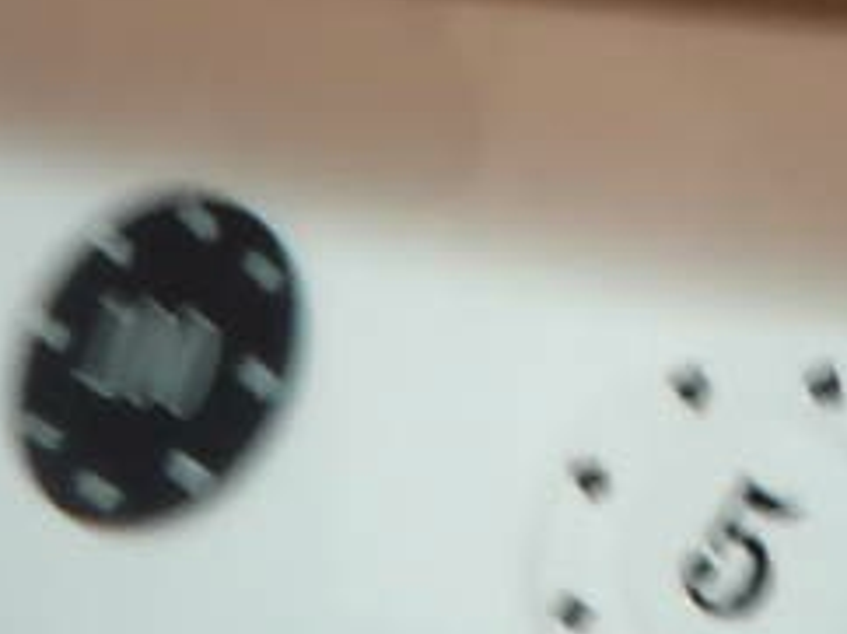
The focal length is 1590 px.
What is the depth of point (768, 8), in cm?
14.9
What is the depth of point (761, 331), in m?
0.143
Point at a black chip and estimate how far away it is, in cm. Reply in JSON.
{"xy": [159, 352], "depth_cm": 17.5}
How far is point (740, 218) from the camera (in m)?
0.148
